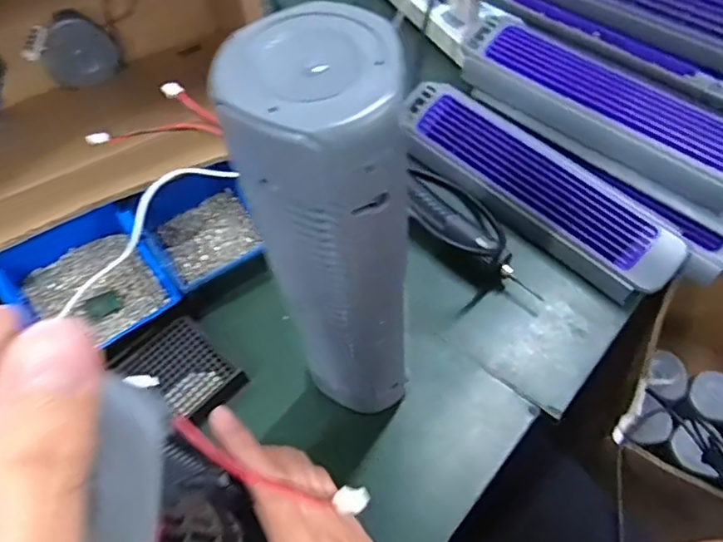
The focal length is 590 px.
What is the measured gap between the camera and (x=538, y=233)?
551mm

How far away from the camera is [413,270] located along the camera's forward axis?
55.1cm

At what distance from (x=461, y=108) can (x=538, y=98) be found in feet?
0.244

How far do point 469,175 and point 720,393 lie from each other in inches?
23.48

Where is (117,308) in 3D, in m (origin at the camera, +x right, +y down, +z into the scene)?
(-0.217, 0.034, 0.528)

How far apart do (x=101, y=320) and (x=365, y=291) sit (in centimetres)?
30.6

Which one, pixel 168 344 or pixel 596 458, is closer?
pixel 168 344

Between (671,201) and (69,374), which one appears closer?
(69,374)

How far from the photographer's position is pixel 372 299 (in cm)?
32.9

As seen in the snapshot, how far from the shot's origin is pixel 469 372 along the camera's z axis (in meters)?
0.501

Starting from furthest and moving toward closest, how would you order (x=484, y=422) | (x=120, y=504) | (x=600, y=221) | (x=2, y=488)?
(x=600, y=221) > (x=484, y=422) > (x=120, y=504) > (x=2, y=488)

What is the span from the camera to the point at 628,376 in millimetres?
701

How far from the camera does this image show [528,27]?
59.8cm

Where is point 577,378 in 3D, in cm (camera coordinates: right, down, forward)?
(17.9, 8.9, 49.4)

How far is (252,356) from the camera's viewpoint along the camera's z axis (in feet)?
1.685

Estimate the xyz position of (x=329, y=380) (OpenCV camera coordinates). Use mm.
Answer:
(-24, 81, 443)

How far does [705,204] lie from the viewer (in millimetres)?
518

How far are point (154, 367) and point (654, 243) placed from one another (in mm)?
438

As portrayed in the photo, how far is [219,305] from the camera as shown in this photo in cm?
52.6

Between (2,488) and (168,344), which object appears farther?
(168,344)

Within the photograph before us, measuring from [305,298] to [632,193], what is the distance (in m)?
0.359

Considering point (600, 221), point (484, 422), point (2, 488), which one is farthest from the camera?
point (600, 221)

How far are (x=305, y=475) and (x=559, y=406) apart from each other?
23.0cm
